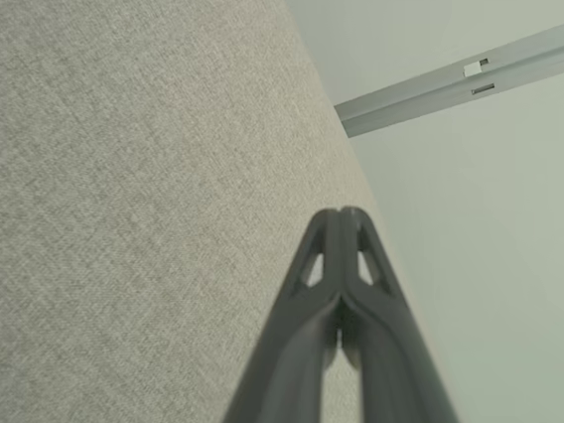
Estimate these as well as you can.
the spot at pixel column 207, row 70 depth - 25.9 centimeters
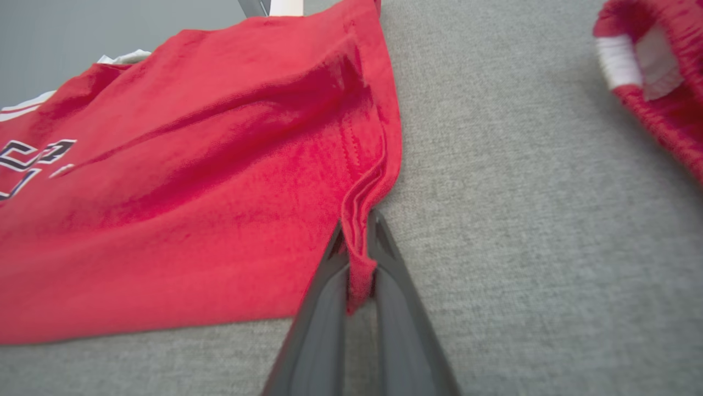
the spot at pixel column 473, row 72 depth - 13.0 centimeters
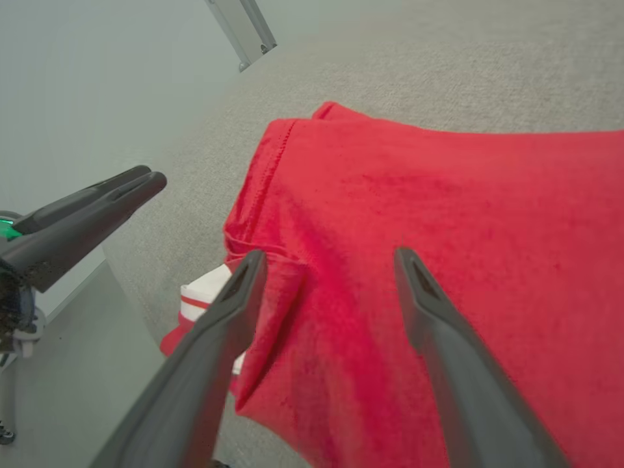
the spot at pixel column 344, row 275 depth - 12.9 centimeters
